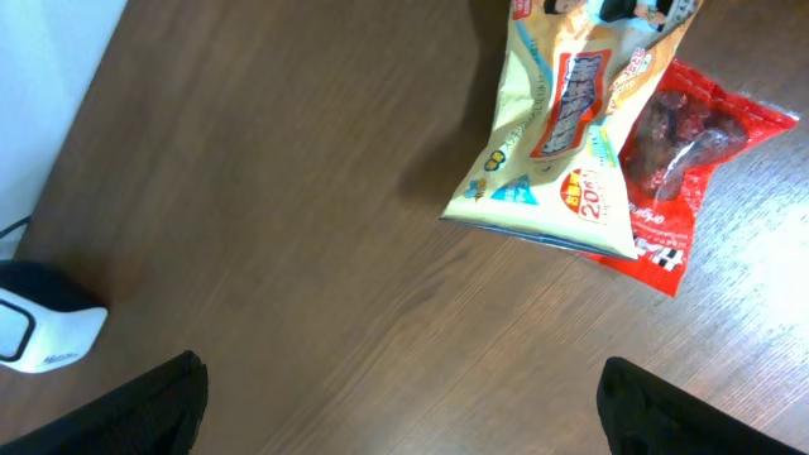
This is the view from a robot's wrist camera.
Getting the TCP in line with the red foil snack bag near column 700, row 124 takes 0.207 m to the right and 0.018 m up.
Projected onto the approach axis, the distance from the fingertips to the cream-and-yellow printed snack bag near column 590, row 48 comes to 0.240 m.
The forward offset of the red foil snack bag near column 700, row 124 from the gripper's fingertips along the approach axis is 0.216 m.
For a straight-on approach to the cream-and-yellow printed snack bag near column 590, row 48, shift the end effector 0.131 m to the right and 0.066 m up.
